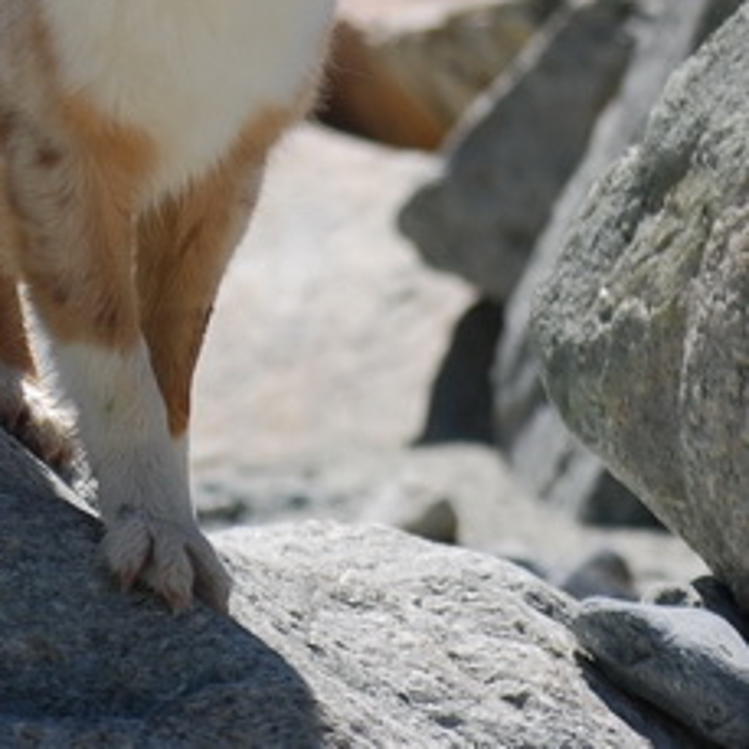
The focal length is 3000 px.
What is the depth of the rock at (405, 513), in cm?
824.2
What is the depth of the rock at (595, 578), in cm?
749.0
